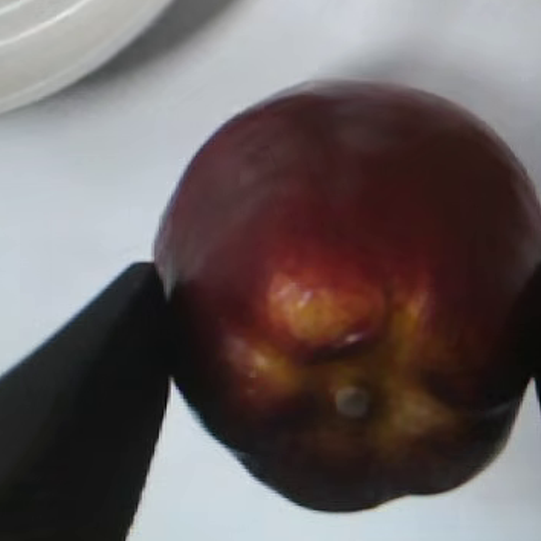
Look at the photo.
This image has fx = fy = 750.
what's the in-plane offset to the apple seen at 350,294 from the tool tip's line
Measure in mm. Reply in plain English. 1 millimetre left and 18 millimetres up, roughly.
